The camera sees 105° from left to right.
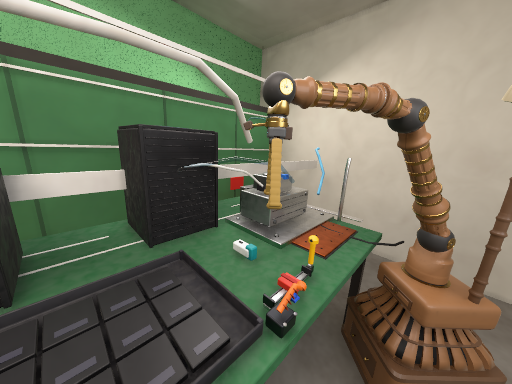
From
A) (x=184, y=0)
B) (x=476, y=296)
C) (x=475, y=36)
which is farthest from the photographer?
(x=184, y=0)

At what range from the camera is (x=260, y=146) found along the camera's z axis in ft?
10.166

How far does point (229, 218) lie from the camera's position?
1.432 metres

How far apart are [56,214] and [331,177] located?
3076mm

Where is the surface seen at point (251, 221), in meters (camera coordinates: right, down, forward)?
(-0.032, 0.211, 1.396)

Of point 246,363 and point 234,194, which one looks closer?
point 246,363

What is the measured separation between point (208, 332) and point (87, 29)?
1540mm

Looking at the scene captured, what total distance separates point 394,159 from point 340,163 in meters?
0.640

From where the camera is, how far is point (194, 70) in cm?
270.0

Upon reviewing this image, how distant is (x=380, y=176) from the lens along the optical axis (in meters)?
2.472

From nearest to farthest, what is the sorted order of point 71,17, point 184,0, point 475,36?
point 71,17, point 475,36, point 184,0

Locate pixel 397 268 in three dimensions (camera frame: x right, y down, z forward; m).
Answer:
(0.818, 0.442, 1.129)

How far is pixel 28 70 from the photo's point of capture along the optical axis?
4.340 feet

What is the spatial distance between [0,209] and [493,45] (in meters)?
3.498

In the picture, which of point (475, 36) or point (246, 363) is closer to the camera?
point (246, 363)

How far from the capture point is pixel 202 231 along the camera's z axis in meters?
1.278

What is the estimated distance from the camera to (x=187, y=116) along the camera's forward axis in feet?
7.143

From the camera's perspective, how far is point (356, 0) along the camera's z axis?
220.9 cm

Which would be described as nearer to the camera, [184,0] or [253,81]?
[184,0]

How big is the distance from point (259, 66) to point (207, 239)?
345.7cm

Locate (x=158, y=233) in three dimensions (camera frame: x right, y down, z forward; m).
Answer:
(-0.538, 0.229, 1.076)

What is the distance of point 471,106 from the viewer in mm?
1866

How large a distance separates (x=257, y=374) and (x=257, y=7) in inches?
131.05
